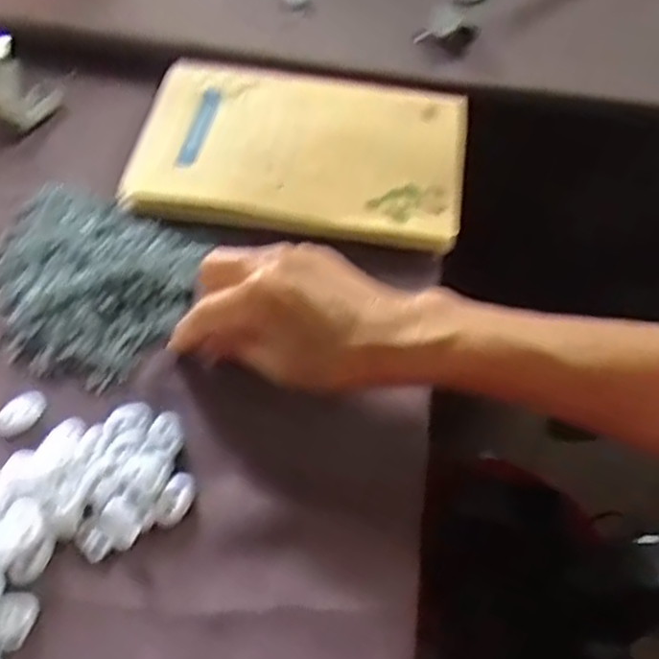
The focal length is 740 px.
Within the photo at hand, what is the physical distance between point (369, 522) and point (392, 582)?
3.1cm

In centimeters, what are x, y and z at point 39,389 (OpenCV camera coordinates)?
(-15.5, 3.2, 38.8)

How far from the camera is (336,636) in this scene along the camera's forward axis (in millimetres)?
328

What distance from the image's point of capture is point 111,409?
384 millimetres

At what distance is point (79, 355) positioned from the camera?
1.319 feet

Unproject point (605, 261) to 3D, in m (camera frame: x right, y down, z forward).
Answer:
(0.261, -0.064, 0.718)

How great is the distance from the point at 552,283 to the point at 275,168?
1.304ft

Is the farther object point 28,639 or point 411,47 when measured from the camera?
point 411,47

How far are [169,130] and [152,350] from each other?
157 millimetres

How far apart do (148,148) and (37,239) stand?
92 millimetres

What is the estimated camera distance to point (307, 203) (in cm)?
46.1

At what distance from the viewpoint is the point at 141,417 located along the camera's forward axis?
381mm

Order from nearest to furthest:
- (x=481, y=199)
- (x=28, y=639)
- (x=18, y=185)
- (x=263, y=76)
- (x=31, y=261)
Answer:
(x=28, y=639)
(x=31, y=261)
(x=18, y=185)
(x=263, y=76)
(x=481, y=199)

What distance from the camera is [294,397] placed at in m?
0.39

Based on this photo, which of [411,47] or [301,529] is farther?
[411,47]

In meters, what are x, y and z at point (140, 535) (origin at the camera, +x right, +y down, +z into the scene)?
(-0.090, 0.098, 0.345)

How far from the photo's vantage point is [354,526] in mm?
356

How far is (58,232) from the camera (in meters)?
0.44

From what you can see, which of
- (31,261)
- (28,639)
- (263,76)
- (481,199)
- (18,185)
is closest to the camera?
(28,639)

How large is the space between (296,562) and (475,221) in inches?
19.24

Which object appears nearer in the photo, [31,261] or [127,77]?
[31,261]

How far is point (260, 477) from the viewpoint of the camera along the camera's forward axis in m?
0.36

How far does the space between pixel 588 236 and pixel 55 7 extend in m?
0.50
